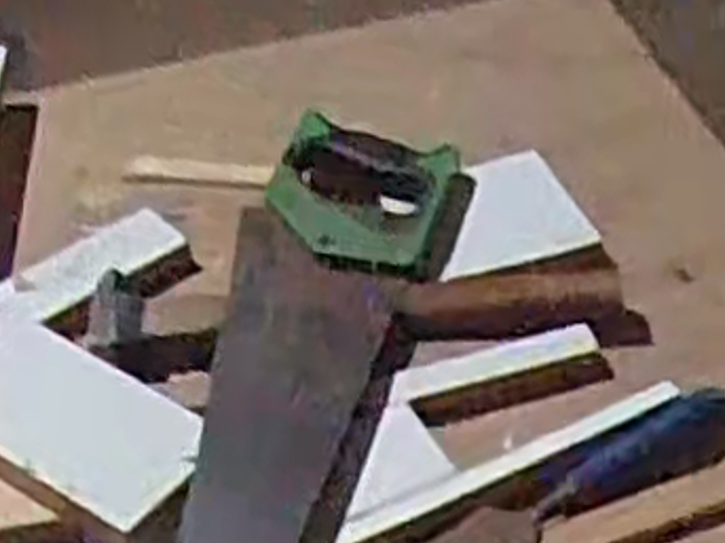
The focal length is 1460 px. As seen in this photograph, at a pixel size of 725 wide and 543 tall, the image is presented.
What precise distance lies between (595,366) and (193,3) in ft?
1.262

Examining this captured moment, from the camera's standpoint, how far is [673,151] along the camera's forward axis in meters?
1.093

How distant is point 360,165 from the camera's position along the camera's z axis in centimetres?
91.7

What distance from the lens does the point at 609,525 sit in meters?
0.739

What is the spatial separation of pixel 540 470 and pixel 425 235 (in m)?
0.191

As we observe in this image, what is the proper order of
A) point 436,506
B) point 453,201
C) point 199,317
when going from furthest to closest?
point 453,201, point 199,317, point 436,506

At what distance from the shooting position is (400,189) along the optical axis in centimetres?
91.9

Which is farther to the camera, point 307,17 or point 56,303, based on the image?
point 307,17

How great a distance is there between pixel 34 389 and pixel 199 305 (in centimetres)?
10.2

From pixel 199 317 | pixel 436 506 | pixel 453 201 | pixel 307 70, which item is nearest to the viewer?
pixel 436 506

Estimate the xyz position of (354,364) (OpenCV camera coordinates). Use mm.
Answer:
(-5, 51, 800)

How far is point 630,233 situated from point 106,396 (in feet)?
1.750

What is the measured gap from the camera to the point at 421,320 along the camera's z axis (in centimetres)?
83.1

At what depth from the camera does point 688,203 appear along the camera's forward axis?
114.4cm

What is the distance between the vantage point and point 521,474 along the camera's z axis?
2.475 feet

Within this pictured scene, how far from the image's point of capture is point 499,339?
0.832 meters

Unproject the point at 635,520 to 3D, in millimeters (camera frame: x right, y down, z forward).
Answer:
(140, 128, 741)

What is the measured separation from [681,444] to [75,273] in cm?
36.4

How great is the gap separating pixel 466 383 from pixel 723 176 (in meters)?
0.420

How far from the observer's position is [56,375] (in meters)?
0.791

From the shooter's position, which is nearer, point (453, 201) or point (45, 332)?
point (45, 332)

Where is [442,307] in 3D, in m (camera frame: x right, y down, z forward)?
(0.046, 0.021, 0.838)
